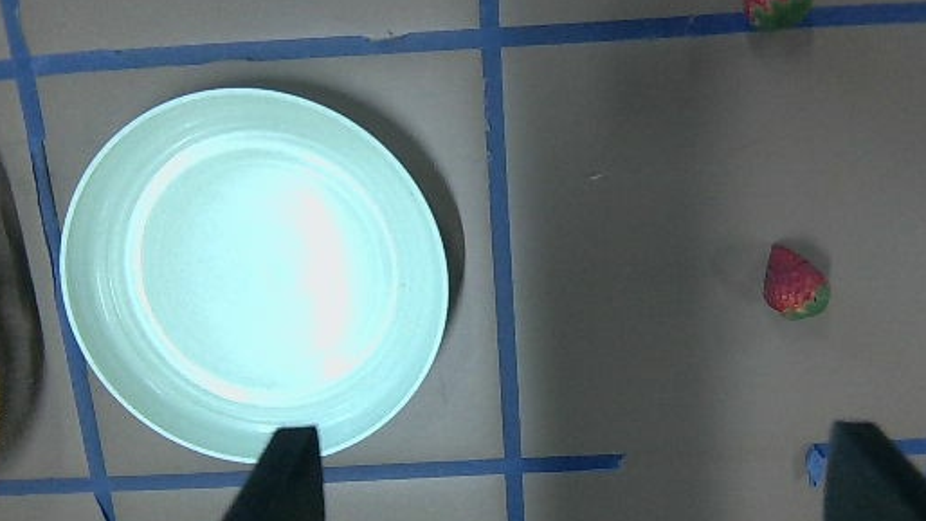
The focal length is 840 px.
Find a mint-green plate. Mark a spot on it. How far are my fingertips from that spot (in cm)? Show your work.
Where the fingertips would meet: pixel (572, 450), depth: about 15.9 cm
Mint-green plate: pixel (254, 280), depth: about 44.8 cm
Ahead = object depth - fingertip depth = 44.8 - 15.9 = 28.9 cm
Right of the fingertips: about -14.8 cm
Down from the fingertips: about -2.0 cm
Straight-line distance = sqrt(ahead^2 + right^2 + down^2) = sqrt(28.9^2 + (-14.8)^2 + (-2.0)^2) = 32.5 cm
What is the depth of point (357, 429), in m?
0.454
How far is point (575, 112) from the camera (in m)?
0.429
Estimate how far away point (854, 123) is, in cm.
42.9
